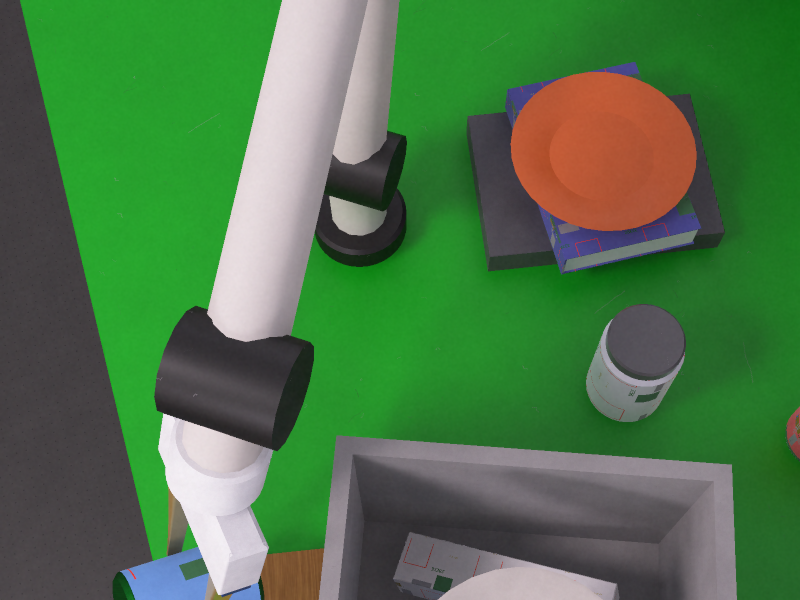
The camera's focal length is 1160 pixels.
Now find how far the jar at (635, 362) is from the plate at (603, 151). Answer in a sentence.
The plate at (603, 151) and the jar at (635, 362) sit about 252 millimeters from each other.
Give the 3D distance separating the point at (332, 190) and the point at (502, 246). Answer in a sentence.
The 3D distance between the point at (332, 190) and the point at (502, 246) comes to 191 millimeters.
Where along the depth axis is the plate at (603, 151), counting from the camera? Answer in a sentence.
In camera coordinates, the plate at (603, 151) has a depth of 1159 millimeters.
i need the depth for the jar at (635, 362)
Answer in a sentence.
The jar at (635, 362) is at a depth of 1009 millimeters.
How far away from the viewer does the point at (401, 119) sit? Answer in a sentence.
From the viewpoint of this photo, the point at (401, 119) is 1262 millimeters away.
